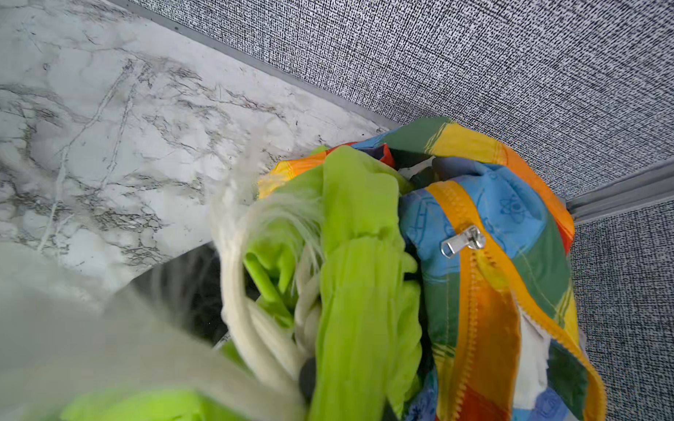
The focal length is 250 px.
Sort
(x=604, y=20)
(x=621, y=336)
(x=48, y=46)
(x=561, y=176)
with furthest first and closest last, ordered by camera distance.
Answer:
(x=561, y=176)
(x=621, y=336)
(x=48, y=46)
(x=604, y=20)

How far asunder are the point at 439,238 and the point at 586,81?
0.362 metres

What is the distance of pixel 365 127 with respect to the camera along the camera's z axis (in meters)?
0.426

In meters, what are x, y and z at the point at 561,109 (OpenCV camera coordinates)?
(0.322, -0.136, 0.362)

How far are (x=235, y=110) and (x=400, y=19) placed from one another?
10.45 inches

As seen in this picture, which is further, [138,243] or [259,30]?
[259,30]

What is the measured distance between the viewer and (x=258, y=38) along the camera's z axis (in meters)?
0.402

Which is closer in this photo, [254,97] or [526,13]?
[526,13]

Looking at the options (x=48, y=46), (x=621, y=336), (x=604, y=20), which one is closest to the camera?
(x=604, y=20)

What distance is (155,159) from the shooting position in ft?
1.067

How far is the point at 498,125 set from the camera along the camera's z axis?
0.407 metres

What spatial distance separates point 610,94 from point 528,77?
0.101 meters

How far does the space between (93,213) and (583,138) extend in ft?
2.263

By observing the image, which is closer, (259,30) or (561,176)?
(259,30)

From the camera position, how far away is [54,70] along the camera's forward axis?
13.07 inches

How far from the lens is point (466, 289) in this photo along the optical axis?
0.438 feet

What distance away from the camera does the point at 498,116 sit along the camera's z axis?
395 millimetres

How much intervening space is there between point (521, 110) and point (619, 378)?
15.56 inches

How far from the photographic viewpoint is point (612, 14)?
265mm

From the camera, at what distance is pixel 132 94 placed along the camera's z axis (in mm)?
347

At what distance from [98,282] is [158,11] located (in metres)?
0.426

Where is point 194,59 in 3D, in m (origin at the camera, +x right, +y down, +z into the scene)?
(-0.235, -0.233, 0.389)

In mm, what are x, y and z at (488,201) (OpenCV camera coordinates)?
(97, -6, 162)
